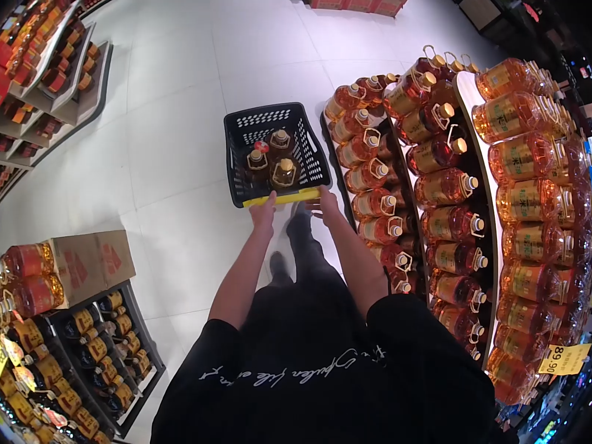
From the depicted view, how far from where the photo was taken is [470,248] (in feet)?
2.662

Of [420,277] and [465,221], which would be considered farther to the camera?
[420,277]

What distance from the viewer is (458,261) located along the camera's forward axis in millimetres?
806

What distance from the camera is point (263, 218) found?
0.551m

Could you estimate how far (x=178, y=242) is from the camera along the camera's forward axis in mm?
1412

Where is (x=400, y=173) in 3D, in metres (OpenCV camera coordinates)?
(0.612, -0.285, 1.220)

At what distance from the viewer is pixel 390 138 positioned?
1176 mm

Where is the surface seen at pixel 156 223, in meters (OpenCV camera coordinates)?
(-0.970, 0.009, 1.385)

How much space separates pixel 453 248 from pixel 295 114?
3.233ft

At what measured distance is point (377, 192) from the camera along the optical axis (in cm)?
120.6

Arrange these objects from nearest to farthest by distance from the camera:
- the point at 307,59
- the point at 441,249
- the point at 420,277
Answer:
1. the point at 441,249
2. the point at 420,277
3. the point at 307,59

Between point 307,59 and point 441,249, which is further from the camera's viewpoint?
point 307,59

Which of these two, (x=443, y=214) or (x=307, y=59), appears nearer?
(x=443, y=214)

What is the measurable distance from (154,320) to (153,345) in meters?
0.228

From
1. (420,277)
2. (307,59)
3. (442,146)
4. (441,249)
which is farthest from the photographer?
(307,59)

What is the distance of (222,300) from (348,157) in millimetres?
1130

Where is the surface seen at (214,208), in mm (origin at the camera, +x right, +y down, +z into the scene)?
(-523, -91, 1417)

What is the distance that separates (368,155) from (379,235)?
1.441 feet

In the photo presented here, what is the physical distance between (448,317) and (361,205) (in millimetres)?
807

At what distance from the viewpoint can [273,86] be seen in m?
1.569

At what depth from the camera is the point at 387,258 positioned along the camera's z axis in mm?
1203

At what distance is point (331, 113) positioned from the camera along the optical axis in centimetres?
136.0

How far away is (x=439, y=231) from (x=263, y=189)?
102.9cm
